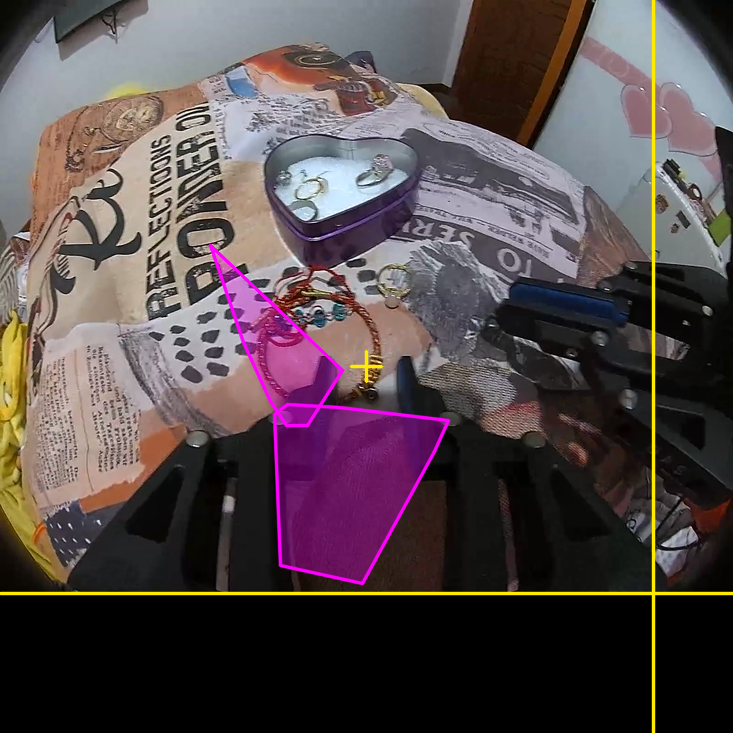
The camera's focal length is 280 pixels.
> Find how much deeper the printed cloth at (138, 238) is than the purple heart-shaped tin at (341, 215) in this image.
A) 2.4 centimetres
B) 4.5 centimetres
A
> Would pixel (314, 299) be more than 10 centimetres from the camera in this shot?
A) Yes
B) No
A
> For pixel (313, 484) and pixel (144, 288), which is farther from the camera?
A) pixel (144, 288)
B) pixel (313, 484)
A
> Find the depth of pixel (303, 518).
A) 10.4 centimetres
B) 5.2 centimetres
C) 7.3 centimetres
C
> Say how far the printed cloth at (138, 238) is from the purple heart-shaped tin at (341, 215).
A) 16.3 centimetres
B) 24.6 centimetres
A
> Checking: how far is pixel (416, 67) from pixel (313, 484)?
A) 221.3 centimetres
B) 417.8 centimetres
A
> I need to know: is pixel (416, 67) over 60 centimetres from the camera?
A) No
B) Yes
B
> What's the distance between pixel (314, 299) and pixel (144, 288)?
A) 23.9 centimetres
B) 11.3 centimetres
B
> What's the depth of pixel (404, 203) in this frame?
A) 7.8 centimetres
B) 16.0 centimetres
B
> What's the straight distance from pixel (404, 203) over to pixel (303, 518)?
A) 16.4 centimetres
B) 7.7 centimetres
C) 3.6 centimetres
A
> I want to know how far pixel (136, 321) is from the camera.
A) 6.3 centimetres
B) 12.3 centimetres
B
